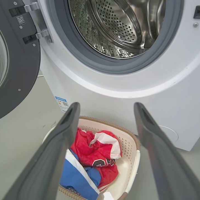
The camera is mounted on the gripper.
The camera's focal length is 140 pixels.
Report the depth value at point (70, 37). Measure in centimeters. Round it.
43 cm from the camera.
Report the depth value at the drum near (119, 25). Measure in centimeters. Round it.
68 cm from the camera.
Report the depth value at point (55, 178). Measure in centimeters. Round it.
7 cm from the camera.
Report the depth value at point (130, 128). Measure in centimeters. Round it.
55 cm from the camera.
Report the depth value at point (61, 98). Measure in centimeters. Round it.
64 cm from the camera.
Report the depth value at point (114, 97). Measure in centimeters. Round it.
47 cm from the camera.
What depth does the camera see point (125, 157) at (centimeters)? Round it.
Looks like 53 cm.
Find the distance between point (22, 155) and the camera. Measure in centimeters. Round it.
It's roughly 63 cm from the lens.
